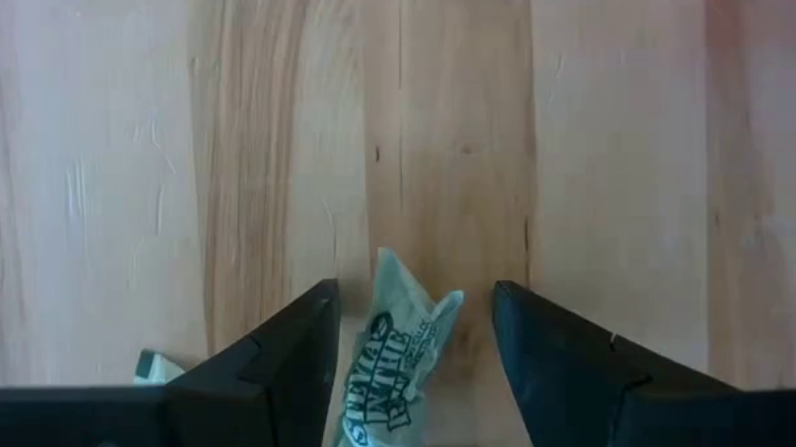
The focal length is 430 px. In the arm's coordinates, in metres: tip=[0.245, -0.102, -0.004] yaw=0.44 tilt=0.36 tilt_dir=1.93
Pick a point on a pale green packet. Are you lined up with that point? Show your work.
Pale green packet: pixel (399, 345)
Spot straight below the gripper: (418, 299)
Offset right in the picture ≈ -0.006 m
Offset up in the picture ≈ -0.009 m
Picture right, in the arm's axes = (cos(yaw), sin(yaw)) = (cos(0.44), sin(0.44)) = (0.905, 0.426)
Picture up, in the arm's axes = (-sin(yaw), cos(yaw)) = (-0.426, 0.905)
Move = offset right × picture right + offset up × picture up = -0.006 × (0.905, 0.426) + (-0.009) × (-0.426, 0.905) = (-0.002, -0.011) m
New position = tip + move = (0.245, -0.102) + (-0.002, -0.011) = (0.243, -0.113) m
Distance to move = √((-0.002)² + (-0.011)²) = 0.011 m
Lined up (within 0.02 m)? 0.011 < 0.02, so yes
